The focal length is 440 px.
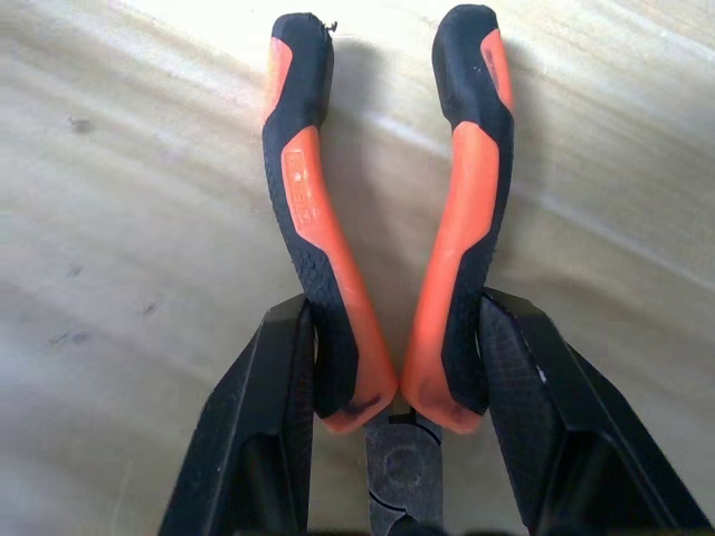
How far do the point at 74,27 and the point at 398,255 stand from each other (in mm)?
103

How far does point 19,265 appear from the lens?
100 mm

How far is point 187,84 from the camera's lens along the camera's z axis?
11.2 cm

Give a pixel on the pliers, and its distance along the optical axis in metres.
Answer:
(447, 262), 0.092 metres

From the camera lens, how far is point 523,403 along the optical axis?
0.071m

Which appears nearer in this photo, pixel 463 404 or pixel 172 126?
pixel 463 404

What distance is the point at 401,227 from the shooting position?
4.24 inches

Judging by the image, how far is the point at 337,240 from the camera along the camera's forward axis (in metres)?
0.093

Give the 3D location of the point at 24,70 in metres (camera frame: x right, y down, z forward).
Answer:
(-0.083, -0.050, 0.110)

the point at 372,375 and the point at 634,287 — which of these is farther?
the point at 634,287

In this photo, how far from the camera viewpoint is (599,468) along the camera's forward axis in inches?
2.42

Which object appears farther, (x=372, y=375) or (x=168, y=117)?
(x=168, y=117)

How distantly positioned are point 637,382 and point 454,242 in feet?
0.200

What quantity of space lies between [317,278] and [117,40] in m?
0.085

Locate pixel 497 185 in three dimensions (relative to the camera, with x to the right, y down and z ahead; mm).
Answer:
(32, -18, 96)

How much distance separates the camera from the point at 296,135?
3.82 inches

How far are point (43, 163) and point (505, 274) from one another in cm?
11.6

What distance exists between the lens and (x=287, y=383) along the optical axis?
0.066 m
